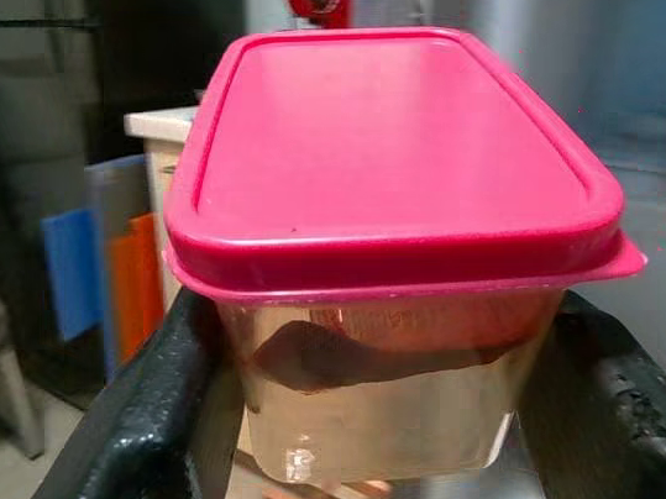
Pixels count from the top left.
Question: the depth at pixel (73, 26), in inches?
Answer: approx. 33 in

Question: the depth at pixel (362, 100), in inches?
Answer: approx. 4 in

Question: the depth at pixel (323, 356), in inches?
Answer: approx. 3 in

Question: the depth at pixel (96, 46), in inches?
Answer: approx. 34 in

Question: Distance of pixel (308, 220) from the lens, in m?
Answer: approx. 0.06 m

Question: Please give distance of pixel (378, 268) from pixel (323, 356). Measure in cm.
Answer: approx. 2 cm

